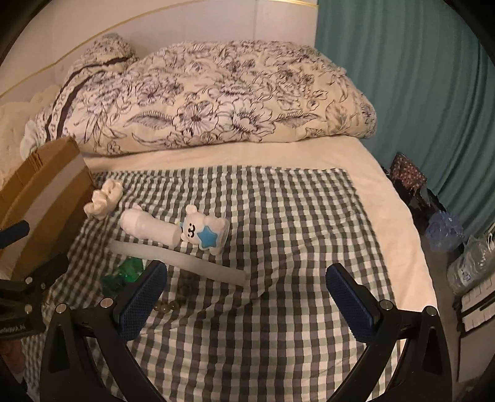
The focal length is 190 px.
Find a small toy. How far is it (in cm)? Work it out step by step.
Position in the image: (205, 231)
Edge pixels: (196, 244), (209, 215)
Span in pixels = sqrt((209 - 196)^2 + (244 - 215)^2) = 32 px
Physical span ≈ 4.1 cm
Distance from the camera = focal length * physical span / span in pixels = 190 * 4.1 / 32 = 24.3 cm
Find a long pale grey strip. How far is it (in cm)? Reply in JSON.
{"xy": [213, 271], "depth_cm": 23.1}
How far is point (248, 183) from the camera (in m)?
0.325
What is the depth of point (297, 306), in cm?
19.5
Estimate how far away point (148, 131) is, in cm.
38.1
